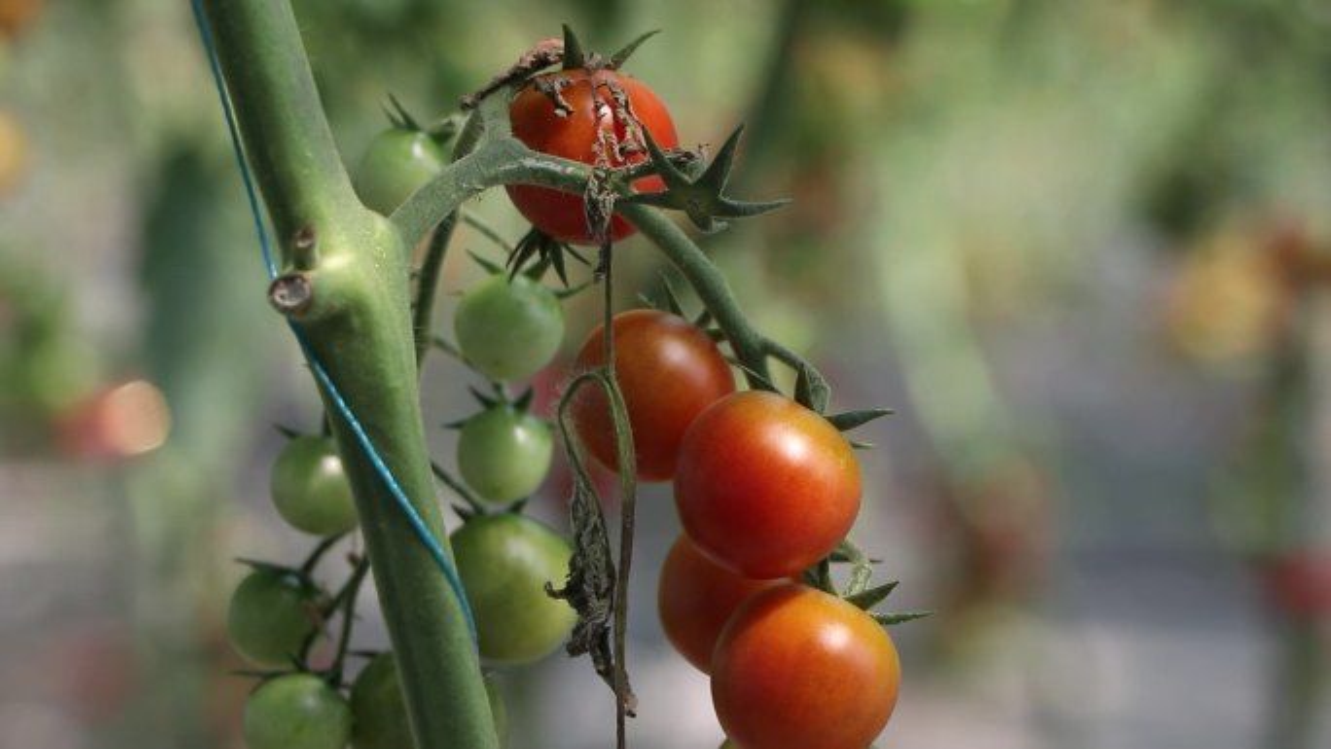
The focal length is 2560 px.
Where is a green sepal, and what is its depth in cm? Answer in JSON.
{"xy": [701, 189], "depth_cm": 35.4}
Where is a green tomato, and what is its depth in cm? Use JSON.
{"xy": [514, 586], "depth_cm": 41.2}
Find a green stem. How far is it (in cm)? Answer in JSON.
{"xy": [705, 286], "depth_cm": 37.3}
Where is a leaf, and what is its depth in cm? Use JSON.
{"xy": [590, 582], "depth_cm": 37.4}
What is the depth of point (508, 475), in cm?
43.0
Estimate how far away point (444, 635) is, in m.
0.364
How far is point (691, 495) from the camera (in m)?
0.379
